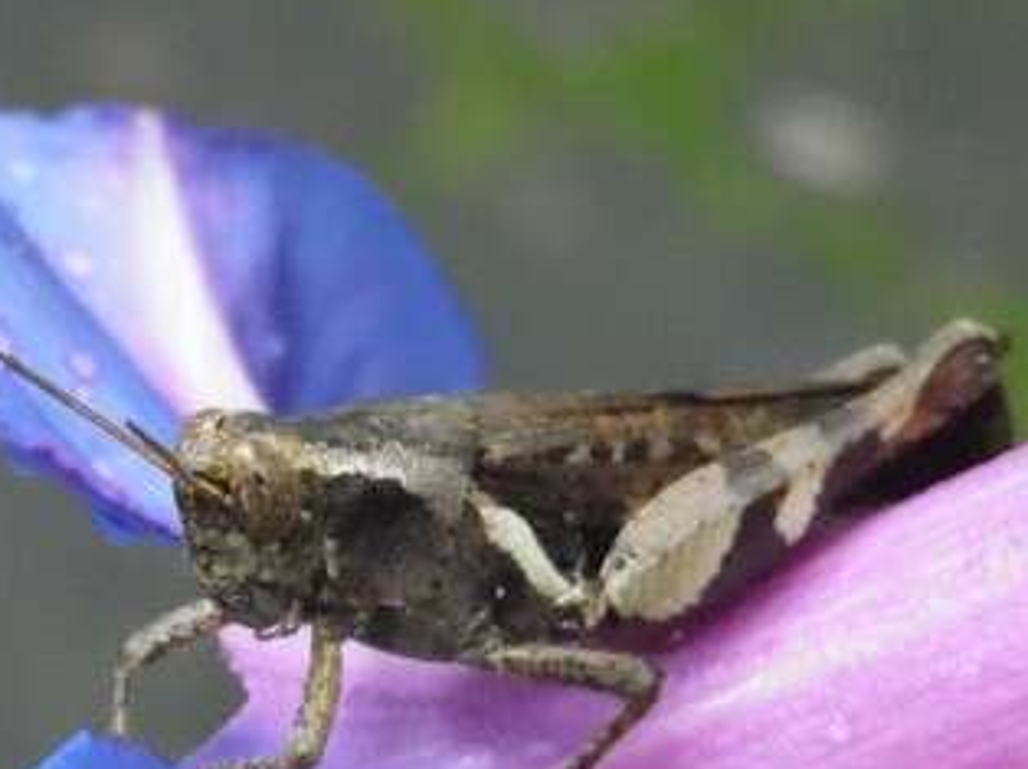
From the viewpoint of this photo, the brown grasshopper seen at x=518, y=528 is 5.5 in away.
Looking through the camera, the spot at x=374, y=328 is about 6.4 in away.
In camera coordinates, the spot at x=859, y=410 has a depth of 5.5 in.
